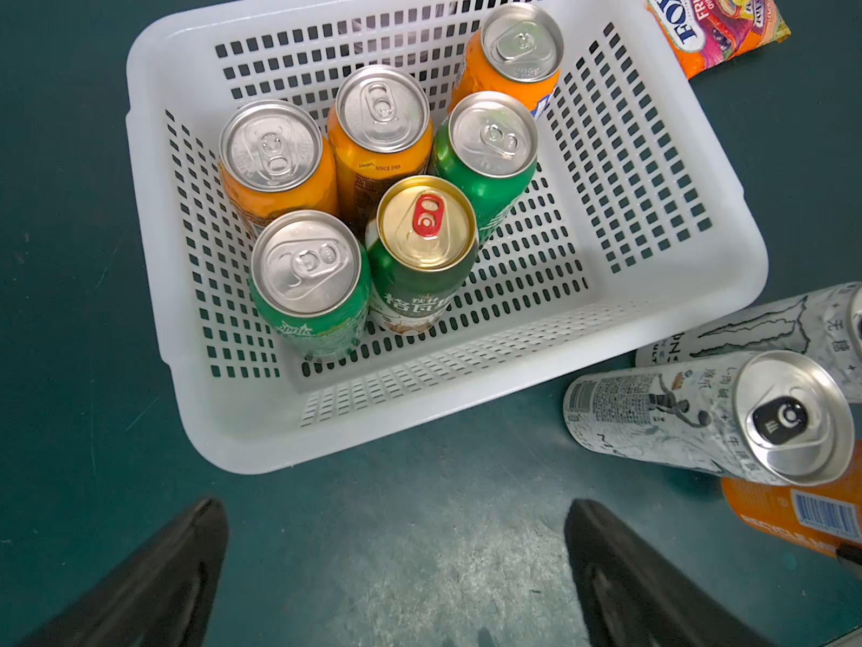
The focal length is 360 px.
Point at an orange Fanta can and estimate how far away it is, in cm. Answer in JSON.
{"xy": [515, 48], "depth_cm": 22.4}
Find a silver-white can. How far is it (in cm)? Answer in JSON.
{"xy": [750, 416], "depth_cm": 15.9}
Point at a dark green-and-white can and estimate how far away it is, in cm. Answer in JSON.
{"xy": [310, 265], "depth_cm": 18.3}
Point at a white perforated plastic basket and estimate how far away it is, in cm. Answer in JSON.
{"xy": [627, 251], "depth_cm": 29.6}
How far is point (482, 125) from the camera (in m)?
0.213
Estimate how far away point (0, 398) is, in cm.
26.6
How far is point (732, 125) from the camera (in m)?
0.374
